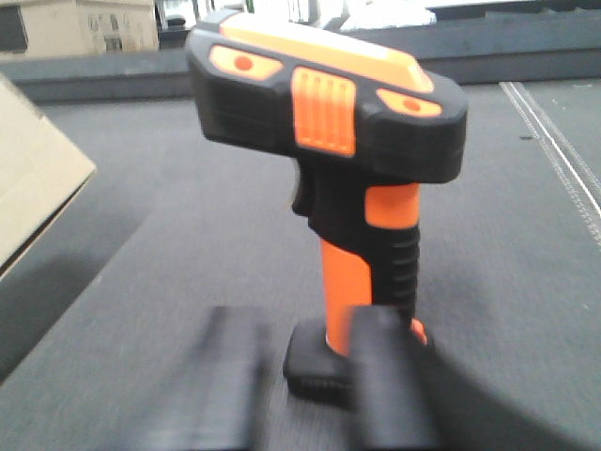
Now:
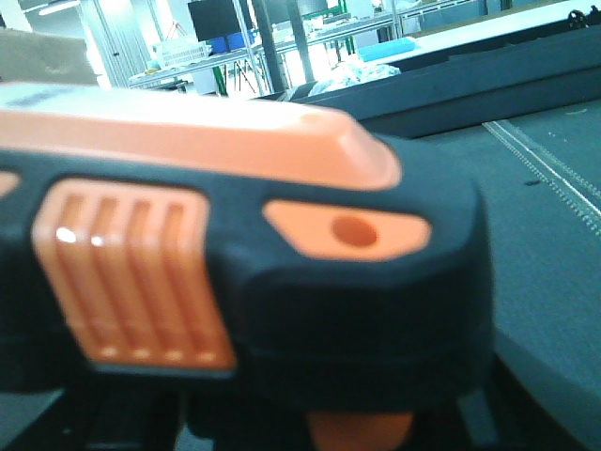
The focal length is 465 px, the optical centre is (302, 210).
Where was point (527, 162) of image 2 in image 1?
[527, 120]
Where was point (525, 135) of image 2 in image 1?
[532, 99]
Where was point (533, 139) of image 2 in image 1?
[538, 103]
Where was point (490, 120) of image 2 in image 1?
[507, 80]
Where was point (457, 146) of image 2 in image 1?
[473, 98]
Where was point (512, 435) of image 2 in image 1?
on the gripper
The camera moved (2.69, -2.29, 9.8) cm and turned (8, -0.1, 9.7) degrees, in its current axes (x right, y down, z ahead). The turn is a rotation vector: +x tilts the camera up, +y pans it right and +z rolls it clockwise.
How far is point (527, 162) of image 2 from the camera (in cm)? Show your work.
In image 1: (527, 120)
Lens distortion: small
With the camera's turn undone = (527, 120) rotated by (-8, 0.1, -9.7) degrees = (510, 150)
Parallax in x = 510 - 527 = -17 px
Pixels from centre = 510 - 302 = 208 px
Depth = (focal length * move right - pixels from centre * move ahead) / parallax = (465 * 2.69 - 208 * 9.8) / (-17) = (1250.85 - 2038.4) / (-17) = -787.55 / (-17) = 46.3 cm
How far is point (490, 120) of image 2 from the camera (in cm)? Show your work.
In image 1: (507, 80)
Lens distortion: small
With the camera's turn undone = (507, 80) rotated by (-8, 0.1, -9.7) degrees = (482, 116)
Parallax in x = 482 - 490 = -8 px, too small to triangulate
Estimated depth ≈ 61.9 cm
